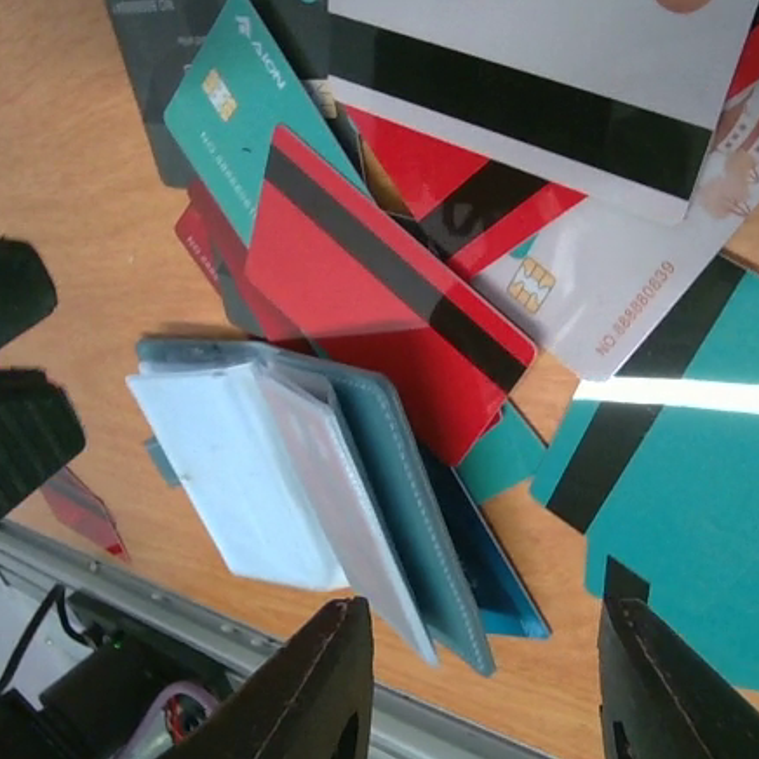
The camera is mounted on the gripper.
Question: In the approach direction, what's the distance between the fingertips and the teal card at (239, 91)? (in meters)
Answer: Estimated 0.112 m.

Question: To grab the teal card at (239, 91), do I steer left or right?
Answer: Going by the photo, left.

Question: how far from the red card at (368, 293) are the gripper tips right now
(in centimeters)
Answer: Close to 10.4 cm.

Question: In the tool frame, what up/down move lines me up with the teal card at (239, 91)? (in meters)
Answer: Move the gripper 0.066 m up.

